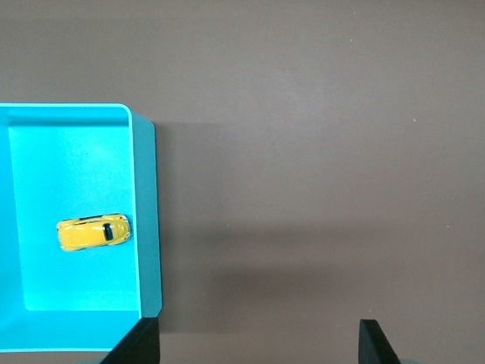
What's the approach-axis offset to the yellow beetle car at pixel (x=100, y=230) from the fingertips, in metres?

0.320

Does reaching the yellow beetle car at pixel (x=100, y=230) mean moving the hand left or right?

left

